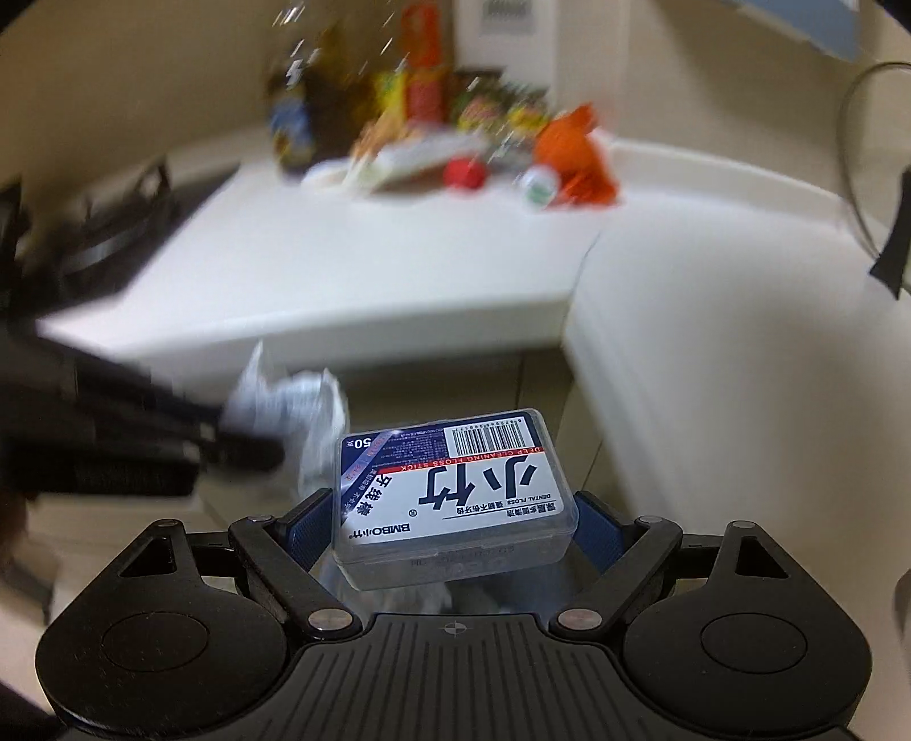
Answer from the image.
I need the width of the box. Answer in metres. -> 0.071
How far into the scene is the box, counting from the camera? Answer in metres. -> 0.126
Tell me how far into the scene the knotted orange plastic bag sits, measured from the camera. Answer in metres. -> 0.335
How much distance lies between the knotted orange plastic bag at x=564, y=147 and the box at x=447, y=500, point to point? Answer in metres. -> 0.345
